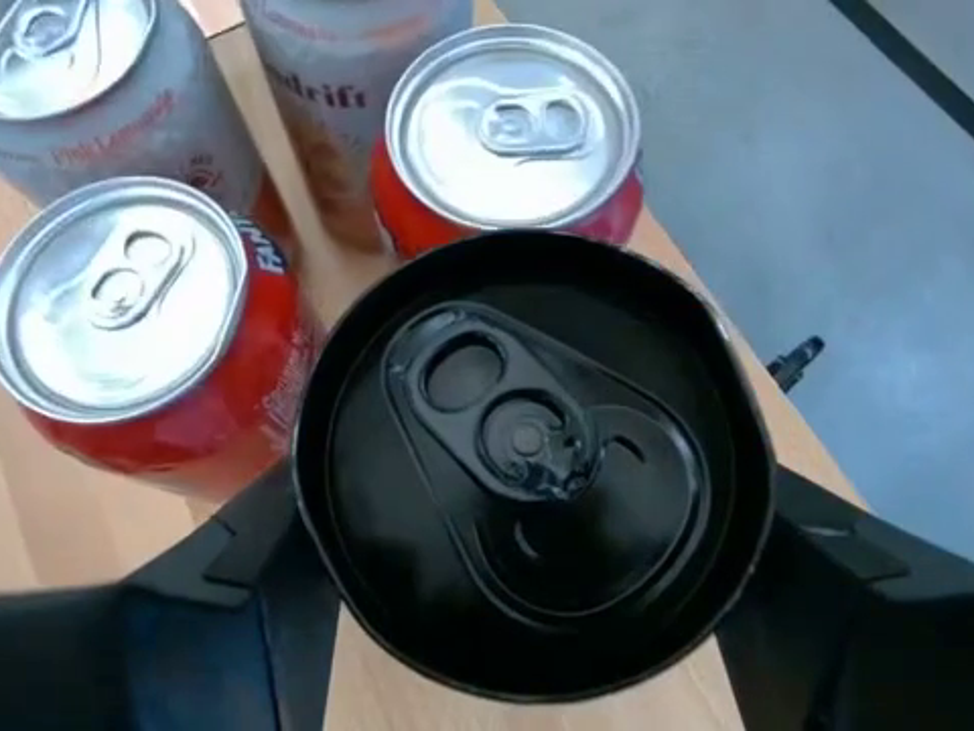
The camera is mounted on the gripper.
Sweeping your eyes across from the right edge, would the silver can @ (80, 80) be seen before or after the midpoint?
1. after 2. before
1.
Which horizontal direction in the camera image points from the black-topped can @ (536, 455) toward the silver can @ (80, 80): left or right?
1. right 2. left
2.
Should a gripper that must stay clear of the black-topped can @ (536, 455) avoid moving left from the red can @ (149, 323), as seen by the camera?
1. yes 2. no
2.
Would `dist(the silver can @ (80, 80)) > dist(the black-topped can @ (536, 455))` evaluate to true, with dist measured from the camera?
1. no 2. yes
2.
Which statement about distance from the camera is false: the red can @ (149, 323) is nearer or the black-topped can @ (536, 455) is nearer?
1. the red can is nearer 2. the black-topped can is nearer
1.
